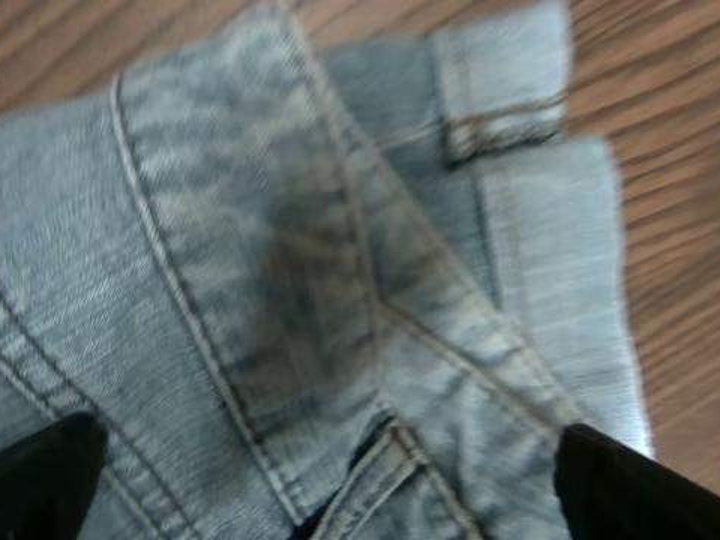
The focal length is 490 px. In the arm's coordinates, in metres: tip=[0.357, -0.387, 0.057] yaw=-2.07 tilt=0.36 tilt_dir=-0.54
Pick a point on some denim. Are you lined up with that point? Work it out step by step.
Denim: pixel (219, 255)
Where the gripper would land: (324, 358)
Gap right in the image: about -0.032 m
Gap up in the image: about 0.032 m
Image right, in the arm's axes = (cos(yaw), sin(yaw)) = (cos(-2.07), sin(-2.07)) = (-0.479, -0.878)
Image up, in the arm's axes = (-sin(yaw), cos(yaw)) = (0.878, -0.479)
Move = gap right * image right + gap up * image up = -0.032 * (-0.479, -0.878) + 0.032 * (0.878, -0.479) = (0.043, 0.013) m
New position = tip + move = (0.357, -0.387) + (0.043, 0.013) = (0.400, -0.374) m
Length of the move = sqrt(0.043^2 + 0.013^2) = 0.045 m
Lined up (within 0.02 m)? 0.045 >= 0.02, so no
